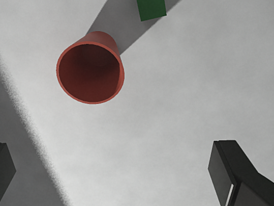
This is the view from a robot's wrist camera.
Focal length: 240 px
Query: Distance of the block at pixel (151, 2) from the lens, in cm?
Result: 31.4
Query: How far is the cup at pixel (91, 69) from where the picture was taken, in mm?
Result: 375
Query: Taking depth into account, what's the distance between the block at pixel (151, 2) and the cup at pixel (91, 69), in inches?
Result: 5.2
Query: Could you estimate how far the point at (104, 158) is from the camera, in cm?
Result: 48.8
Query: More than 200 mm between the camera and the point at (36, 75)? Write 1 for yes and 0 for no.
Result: 1
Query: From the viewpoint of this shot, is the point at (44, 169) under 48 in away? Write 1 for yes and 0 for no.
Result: 1
